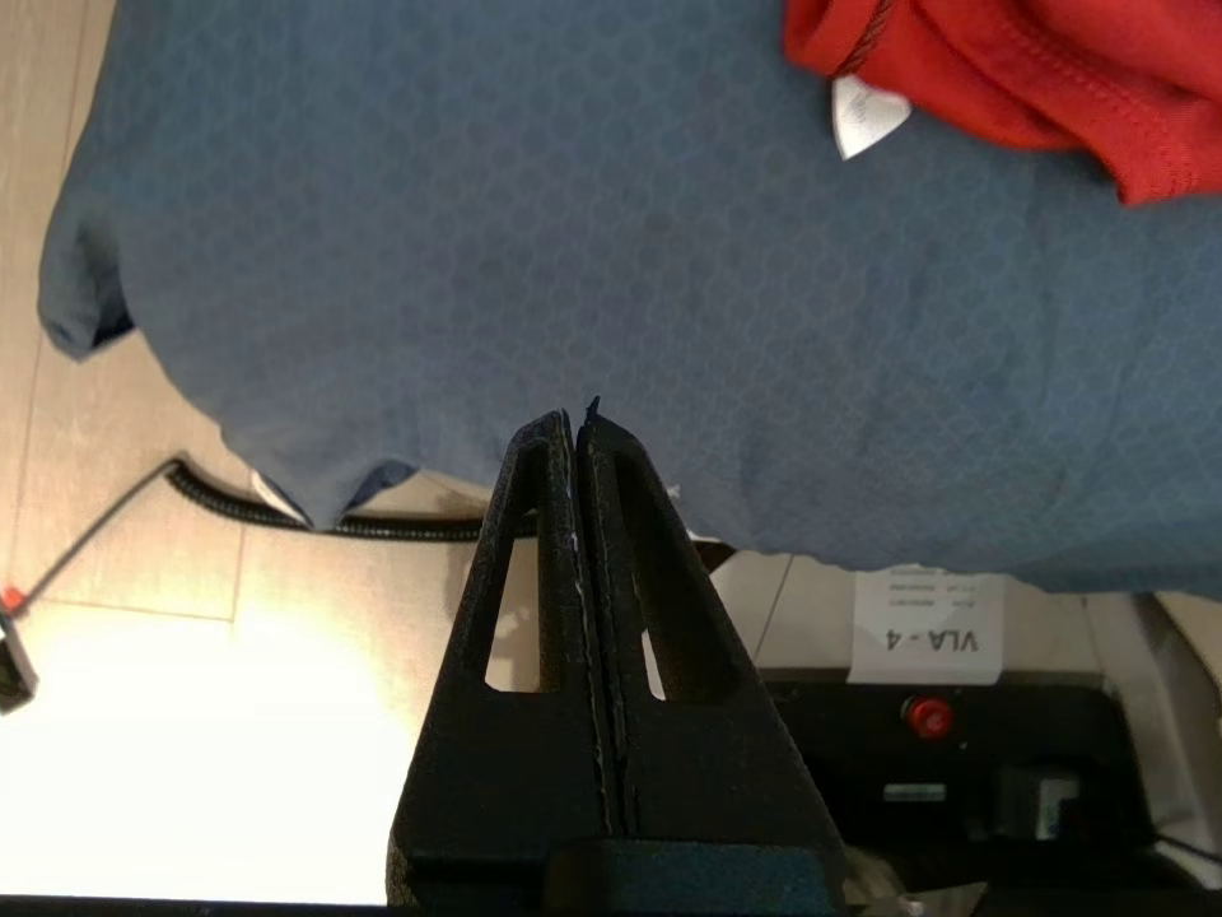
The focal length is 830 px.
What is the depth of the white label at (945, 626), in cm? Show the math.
True size ≈ 9.9 cm
Endpoints: (854, 623), (1002, 628)
Apparent size = sqrt((1002 - 854)^2 + (628 - 623)^2) = 148 px
Depth = focal length * true size / apparent size = 830 * 9.9 / 148 = 55.5 cm
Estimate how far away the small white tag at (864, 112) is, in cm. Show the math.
True size ≈ 1.7 cm
Endpoints: (840, 77), (882, 139)
Apparent size = sqrt((882 - 840)^2 + (139 - 77)^2) = 75 px
Depth = focal length * true size / apparent size = 830 * 1.7 / 75 = 18.8 cm
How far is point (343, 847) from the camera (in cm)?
76.8
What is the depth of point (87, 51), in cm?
72.5
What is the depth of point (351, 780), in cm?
76.2
